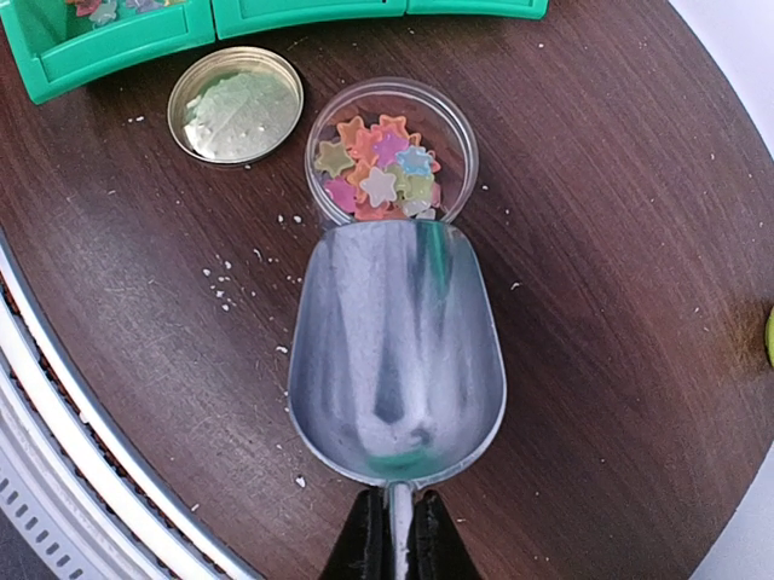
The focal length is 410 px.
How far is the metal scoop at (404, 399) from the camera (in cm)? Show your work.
Actual size ≈ 5.7 cm
Edge pixels: (288, 399), (506, 399)
Size in the image = 506 − 288 = 218 px
Distance from the camera = focal length × actual size / size in the image = 410 × 5.7 / 218 = 10.7 cm
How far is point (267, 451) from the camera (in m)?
0.216
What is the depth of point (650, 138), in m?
0.303
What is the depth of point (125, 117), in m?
0.213
